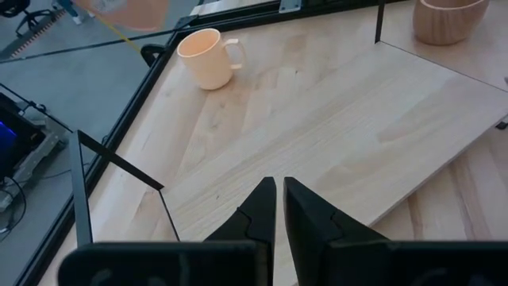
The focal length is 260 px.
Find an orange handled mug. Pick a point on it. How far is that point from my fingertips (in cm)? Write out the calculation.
Where the fingertips would meet: pixel (279, 190), depth ≈ 11.0 cm
Orange handled mug: pixel (208, 57), depth ≈ 45.5 cm
Forward = object depth − fingertip depth = 45.5 − 11.0 = 34.5 cm
Right of the fingertips ≈ -9.5 cm
Down from the fingertips ≈ -17.5 cm
Distance = √(forward² + right² + down²) = √(34.5² + (-9.5)² + (-17.5)²) = 39.8 cm
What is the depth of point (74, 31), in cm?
365.5
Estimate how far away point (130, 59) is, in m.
2.626
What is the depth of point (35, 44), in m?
3.773
